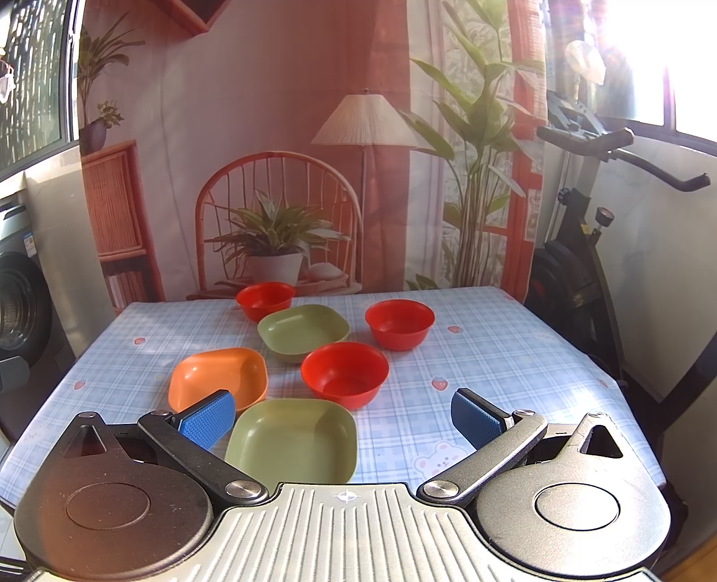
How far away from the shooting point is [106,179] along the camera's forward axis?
25.78 inches

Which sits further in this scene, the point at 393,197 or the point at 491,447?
the point at 393,197

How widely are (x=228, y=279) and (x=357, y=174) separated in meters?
0.419

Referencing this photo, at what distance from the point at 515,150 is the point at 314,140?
507 millimetres

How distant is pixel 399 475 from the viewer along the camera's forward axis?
34.8 centimetres

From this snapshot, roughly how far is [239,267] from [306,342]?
1.165 ft

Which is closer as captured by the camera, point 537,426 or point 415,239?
point 537,426

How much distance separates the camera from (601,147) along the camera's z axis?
21.03 inches

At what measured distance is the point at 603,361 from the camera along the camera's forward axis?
2.238 feet

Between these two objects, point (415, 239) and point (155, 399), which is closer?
point (155, 399)

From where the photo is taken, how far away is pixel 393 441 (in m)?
0.392

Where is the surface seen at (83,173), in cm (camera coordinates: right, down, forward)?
(-69.7, -37.4, 63.9)

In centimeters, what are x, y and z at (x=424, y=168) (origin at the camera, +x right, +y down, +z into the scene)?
(19.4, -34.3, 73.2)

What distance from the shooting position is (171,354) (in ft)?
1.823

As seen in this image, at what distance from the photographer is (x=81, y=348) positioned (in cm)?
133.3

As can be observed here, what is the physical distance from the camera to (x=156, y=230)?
746 millimetres

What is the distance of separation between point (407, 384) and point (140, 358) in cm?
47.5
